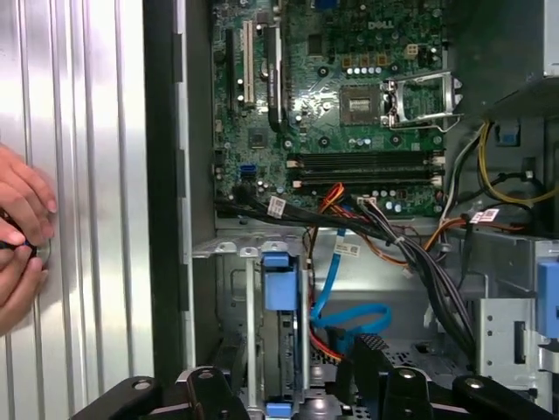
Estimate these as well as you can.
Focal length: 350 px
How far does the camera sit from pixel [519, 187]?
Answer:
36.3 centimeters
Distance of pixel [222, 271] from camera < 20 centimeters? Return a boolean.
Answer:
false
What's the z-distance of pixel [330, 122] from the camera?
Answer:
37.0 centimeters
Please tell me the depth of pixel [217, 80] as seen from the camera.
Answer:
37.7 centimeters
